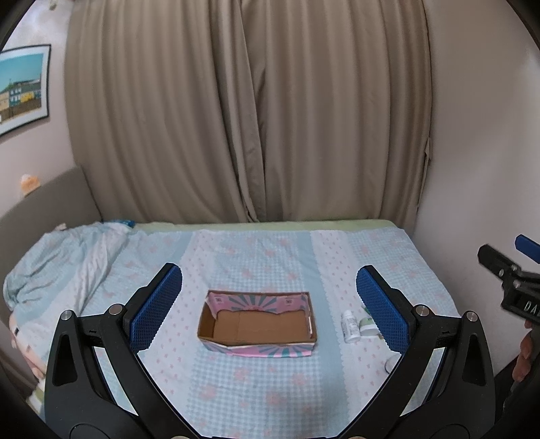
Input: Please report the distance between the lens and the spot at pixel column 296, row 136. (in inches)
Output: It's roughly 36.0 in from the lens.
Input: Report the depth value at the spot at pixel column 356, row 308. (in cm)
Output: Estimated at 64.2 cm.
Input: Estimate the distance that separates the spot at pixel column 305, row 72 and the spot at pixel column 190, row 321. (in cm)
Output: My estimate is 109.2 cm.
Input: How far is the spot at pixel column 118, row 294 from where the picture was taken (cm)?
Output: The spot at pixel column 118, row 294 sits about 67.8 cm away.
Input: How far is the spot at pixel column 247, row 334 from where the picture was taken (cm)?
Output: Depth: 54.6 cm.
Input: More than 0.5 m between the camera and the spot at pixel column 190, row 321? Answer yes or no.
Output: yes
